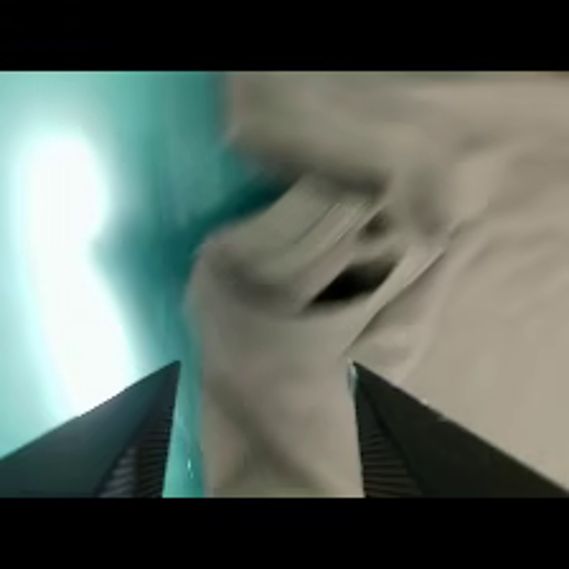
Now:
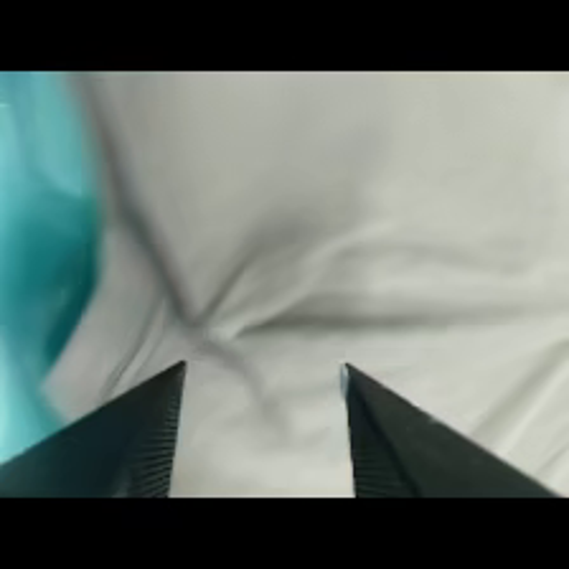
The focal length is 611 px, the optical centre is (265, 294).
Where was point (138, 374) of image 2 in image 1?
[209, 419]
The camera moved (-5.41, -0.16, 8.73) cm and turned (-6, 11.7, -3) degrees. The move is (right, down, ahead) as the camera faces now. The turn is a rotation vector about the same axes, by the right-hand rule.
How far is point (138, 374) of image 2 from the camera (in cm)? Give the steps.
In image 1: (209, 419)
Lens distortion: small
With the camera's turn undone = (209, 419) rotated by (6, -11.7, 3) degrees = (76, 351)
Shift in x = 76 - 138 = -62 px
Pixels from centre = 76 - 265 = -189 px
Depth = (focal length × move right - pixels from centre × move ahead) / shift = (611 × (-5.41) - (-189) × 8.73) / (-62) = (-3305.51 - (-1649.97)) / (-62) = -1655.54 / (-62) = 26.7 cm
